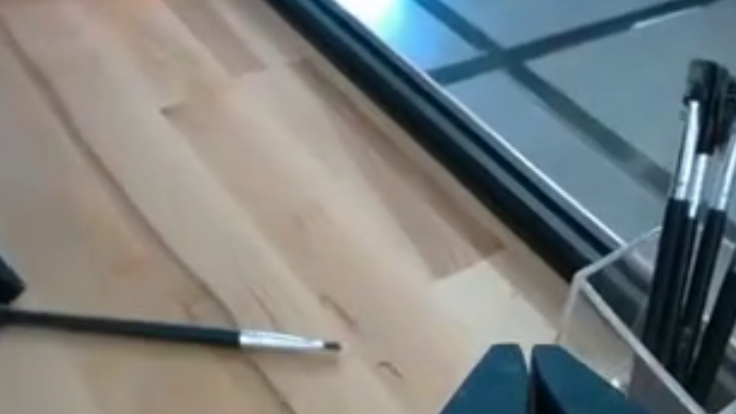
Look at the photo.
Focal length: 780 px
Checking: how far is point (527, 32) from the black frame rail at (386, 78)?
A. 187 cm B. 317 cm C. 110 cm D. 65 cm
A.
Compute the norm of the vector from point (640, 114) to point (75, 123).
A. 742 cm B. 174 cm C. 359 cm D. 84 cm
B.
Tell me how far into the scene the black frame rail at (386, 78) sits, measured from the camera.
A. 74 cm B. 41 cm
B.
